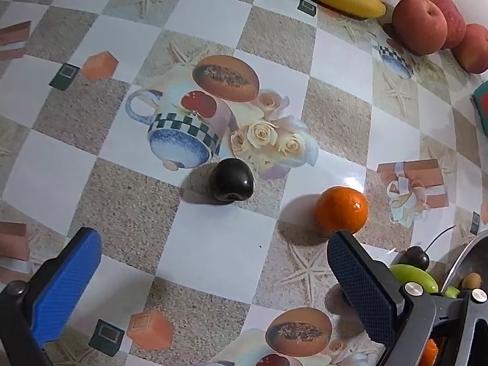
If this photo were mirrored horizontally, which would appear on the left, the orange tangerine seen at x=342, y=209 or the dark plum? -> The orange tangerine.
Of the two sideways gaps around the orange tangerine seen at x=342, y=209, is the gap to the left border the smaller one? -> No.
